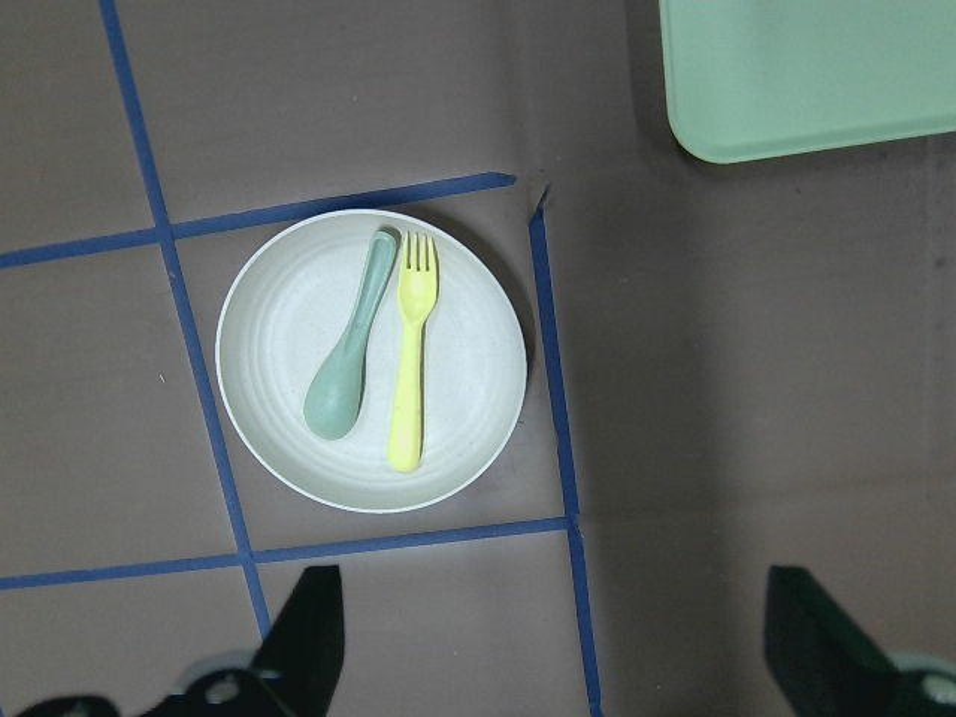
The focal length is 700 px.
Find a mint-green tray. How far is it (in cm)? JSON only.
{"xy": [771, 78], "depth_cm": 42.1}
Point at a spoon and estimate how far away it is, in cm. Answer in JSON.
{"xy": [333, 399], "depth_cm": 47.1}
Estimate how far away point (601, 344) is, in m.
0.475
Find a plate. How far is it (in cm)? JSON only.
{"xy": [290, 299], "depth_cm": 47.0}
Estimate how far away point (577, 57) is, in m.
0.427
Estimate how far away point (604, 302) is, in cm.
46.7
